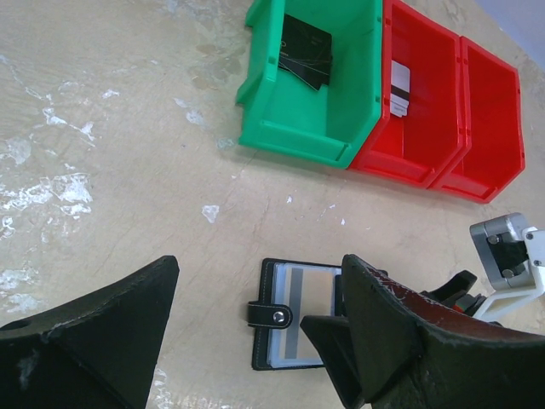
Which one, the black card seen at (305, 50) or the card holder seen at (267, 317), is farther from the gripper's fingertips? -> The black card
camera frame: the location of the green bin seen at (322, 125) relative to the black card seen at (305, 50), as left/right, up/down, forward/back distances? (in millimetres) -> 20 mm to the right, 83 mm down, 5 mm forward
